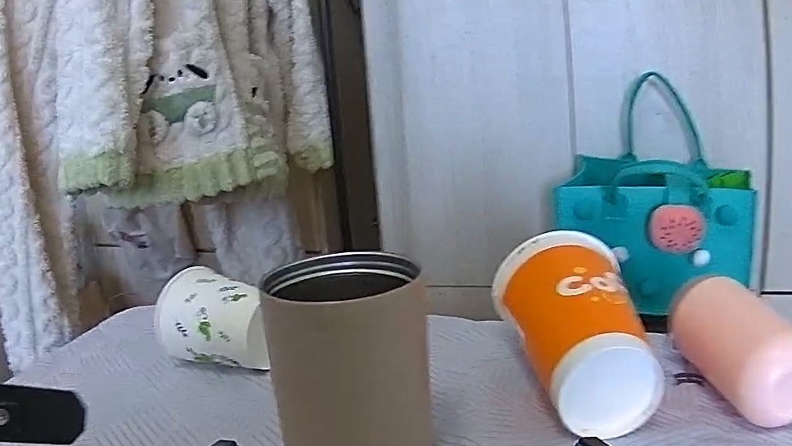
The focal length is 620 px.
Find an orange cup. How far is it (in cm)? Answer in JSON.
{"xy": [582, 333], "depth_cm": 31.7}
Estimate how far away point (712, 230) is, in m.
0.794
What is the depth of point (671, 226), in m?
0.795
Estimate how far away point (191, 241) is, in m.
1.412
